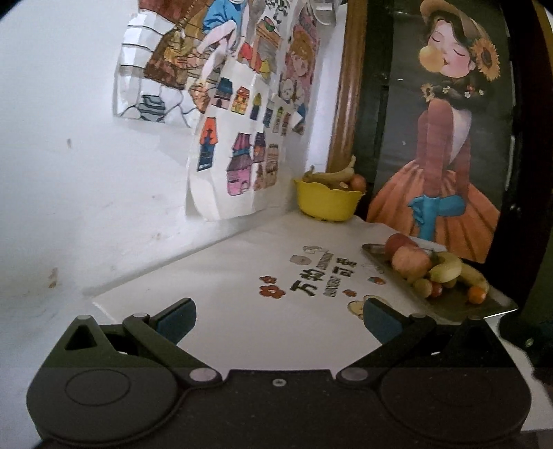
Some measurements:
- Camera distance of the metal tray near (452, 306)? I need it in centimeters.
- The camera is 31.6cm from the metal tray near (452, 306).
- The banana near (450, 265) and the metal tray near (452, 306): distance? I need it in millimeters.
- Around 64mm, point to point.
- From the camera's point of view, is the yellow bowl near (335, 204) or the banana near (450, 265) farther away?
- The yellow bowl is deeper.
